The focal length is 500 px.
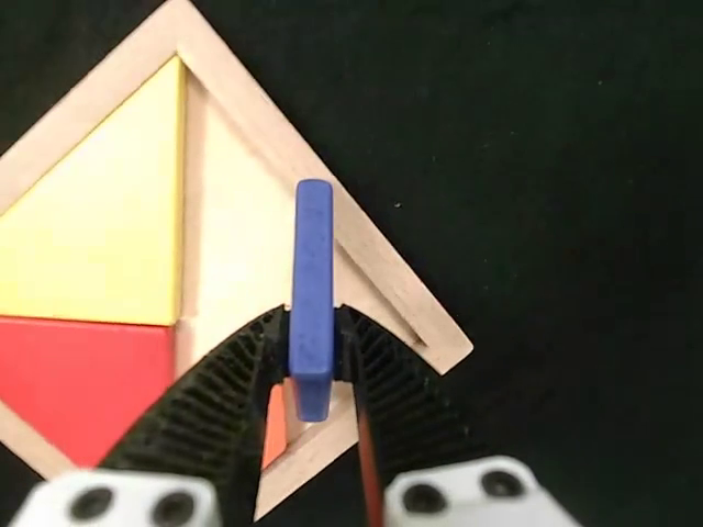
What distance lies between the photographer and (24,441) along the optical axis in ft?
0.498

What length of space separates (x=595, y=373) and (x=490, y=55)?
0.350 feet

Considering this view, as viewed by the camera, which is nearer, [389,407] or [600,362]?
[389,407]

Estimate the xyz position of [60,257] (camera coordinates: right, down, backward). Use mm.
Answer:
(-80, 1, -141)

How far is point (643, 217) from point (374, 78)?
93mm

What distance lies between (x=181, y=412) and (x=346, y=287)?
68 mm

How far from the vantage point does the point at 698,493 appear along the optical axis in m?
0.180

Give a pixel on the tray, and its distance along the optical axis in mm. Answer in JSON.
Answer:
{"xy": [387, 288], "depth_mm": 151}

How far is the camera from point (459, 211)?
5.84 inches

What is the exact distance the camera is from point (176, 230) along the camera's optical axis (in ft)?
0.468

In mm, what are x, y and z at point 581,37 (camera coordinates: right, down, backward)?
(66, -61, -139)

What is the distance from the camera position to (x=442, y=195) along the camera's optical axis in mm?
147

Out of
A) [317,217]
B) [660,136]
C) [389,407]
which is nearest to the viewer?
[389,407]

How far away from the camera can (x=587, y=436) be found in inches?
6.67

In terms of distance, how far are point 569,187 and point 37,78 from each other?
151mm

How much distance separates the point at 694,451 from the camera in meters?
0.176

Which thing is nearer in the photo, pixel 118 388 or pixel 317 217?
pixel 317 217

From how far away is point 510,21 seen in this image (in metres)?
0.137
